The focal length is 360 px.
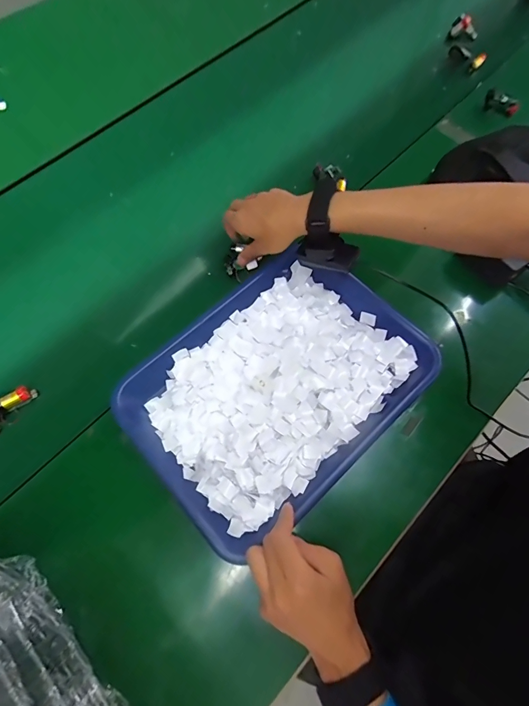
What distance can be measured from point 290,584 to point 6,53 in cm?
95.9

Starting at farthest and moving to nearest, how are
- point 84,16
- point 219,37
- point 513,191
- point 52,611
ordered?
point 219,37
point 84,16
point 52,611
point 513,191

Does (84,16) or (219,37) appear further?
(219,37)

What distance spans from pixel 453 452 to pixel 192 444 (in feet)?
0.993

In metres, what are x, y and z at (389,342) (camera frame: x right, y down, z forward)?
(0.158, -0.013, 0.452)

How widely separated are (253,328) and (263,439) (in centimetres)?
14.4

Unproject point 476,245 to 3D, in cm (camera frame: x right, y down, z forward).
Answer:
(20.3, -10.3, 34.2)

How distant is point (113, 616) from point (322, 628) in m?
0.269

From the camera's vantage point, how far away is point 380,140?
873 mm

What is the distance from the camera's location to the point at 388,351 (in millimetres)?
451

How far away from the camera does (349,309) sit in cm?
47.8

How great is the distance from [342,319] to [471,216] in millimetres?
189

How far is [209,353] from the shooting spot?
1.496 ft

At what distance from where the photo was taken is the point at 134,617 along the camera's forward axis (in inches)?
17.07

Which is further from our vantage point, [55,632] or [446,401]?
[446,401]

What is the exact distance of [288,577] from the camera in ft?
1.000

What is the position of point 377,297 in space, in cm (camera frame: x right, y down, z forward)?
(14.5, -7.2, 45.8)

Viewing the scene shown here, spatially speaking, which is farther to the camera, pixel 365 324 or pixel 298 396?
pixel 365 324

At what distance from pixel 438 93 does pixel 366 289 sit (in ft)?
1.805

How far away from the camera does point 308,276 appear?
0.494 m

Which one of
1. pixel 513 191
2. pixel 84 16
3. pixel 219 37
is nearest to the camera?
pixel 513 191

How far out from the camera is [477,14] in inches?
49.19

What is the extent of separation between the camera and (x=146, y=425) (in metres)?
0.416
